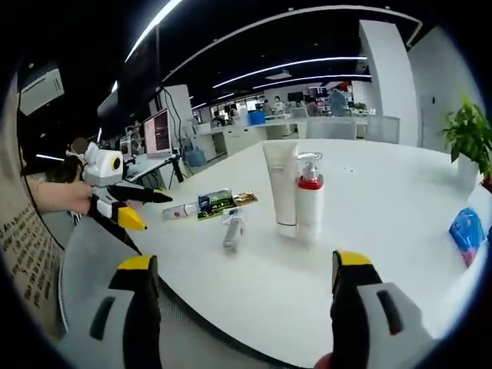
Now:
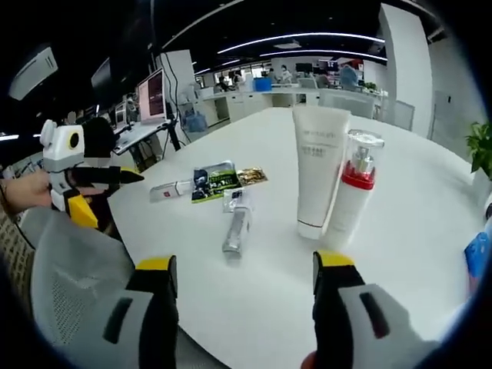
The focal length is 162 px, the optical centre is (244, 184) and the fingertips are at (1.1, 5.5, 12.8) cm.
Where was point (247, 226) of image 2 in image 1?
[241, 230]
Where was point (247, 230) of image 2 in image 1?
[241, 234]
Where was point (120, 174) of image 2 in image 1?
[153, 194]
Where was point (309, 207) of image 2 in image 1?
[283, 212]
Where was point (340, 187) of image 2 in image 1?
[299, 192]
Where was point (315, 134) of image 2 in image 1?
[278, 159]
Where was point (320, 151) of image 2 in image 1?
[282, 169]
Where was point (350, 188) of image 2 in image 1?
[306, 191]
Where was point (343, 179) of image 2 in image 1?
[299, 186]
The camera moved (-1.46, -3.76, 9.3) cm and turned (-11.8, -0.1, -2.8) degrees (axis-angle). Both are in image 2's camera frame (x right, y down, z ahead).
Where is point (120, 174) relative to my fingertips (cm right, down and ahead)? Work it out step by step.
Same point in image 1: (153, 194)
Lens distortion: too large to triangulate
Depth by eye ~ 21.4 cm
Right of the camera ~ -21.0 cm
Down from the camera ~ -1.7 cm
From the fingertips = (right, down, depth) - fingertips = (-21.0, -1.7, 21.4) - (1.1, 5.5, 12.8) = (-22.1, -7.2, 8.6) cm
Between the fingers? no
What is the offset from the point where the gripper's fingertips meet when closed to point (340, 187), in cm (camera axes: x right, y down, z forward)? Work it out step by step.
Same point in image 1: (299, 192)
Lens distortion: too large to triangulate
Depth by eye ~ 14.9 cm
Right of the camera ~ 10.0 cm
Down from the camera ~ 0.4 cm
From the fingertips = (right, down, depth) - fingertips = (10.0, 0.4, 14.9) - (1.1, 5.5, 12.8) = (8.9, -5.1, 2.1) cm
Between the fingers? no
